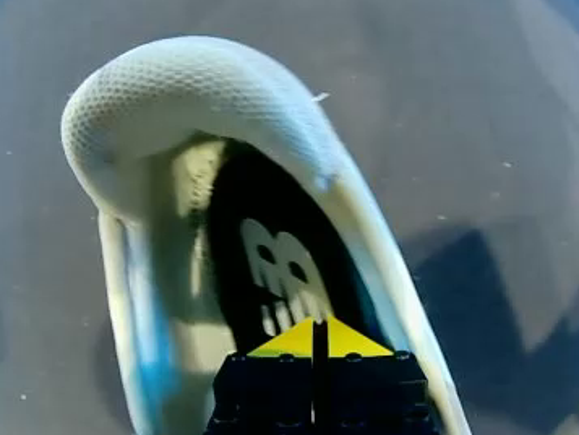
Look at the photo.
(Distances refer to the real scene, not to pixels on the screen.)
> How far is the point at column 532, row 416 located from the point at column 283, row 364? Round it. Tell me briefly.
Estimated: 8 inches.
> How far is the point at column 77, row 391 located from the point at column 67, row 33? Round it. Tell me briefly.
Estimated: 9 inches.
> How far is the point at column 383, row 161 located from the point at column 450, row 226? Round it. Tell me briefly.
Estimated: 2 inches.
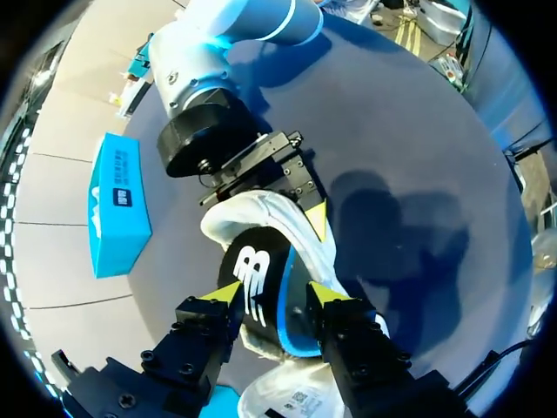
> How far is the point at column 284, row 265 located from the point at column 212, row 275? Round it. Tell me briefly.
Estimated: 8 inches.
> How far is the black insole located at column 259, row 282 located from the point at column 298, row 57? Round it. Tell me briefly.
Estimated: 13 inches.
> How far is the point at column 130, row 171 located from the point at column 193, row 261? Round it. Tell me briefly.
Estimated: 14 inches.
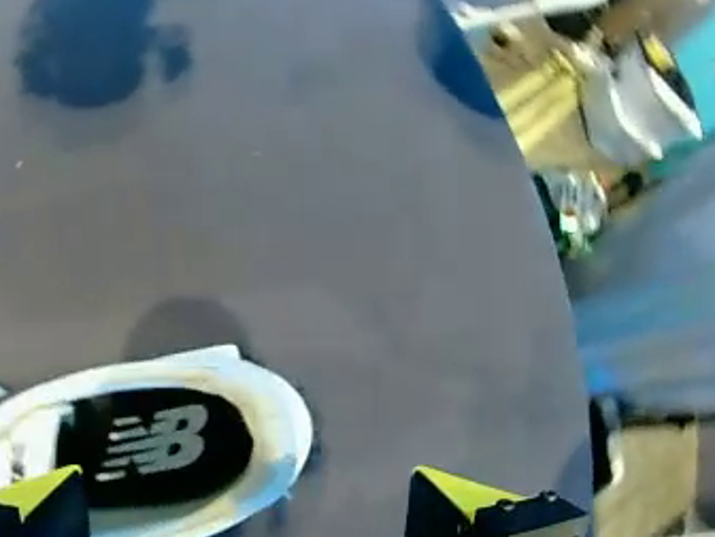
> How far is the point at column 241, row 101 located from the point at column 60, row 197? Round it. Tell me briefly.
Estimated: 6 inches.
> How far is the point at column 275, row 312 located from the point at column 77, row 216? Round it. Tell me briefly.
Estimated: 5 inches.
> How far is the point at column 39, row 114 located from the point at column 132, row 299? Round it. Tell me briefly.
Estimated: 6 inches.
